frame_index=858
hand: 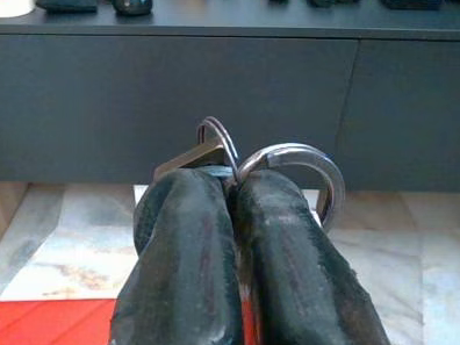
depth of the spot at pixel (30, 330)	43 cm
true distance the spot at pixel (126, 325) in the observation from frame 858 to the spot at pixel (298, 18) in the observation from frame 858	86 cm
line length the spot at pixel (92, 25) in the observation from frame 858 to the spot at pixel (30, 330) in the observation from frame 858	56 cm
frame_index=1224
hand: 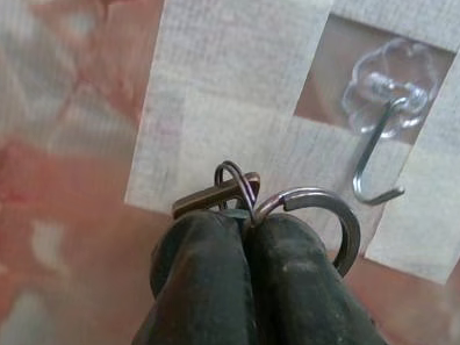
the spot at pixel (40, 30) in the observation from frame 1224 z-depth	10 cm
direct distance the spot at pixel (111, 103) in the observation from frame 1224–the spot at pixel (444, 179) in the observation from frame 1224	9 cm
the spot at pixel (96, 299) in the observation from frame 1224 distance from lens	13 cm
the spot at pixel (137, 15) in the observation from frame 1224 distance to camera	11 cm
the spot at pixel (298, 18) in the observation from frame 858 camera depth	86 cm
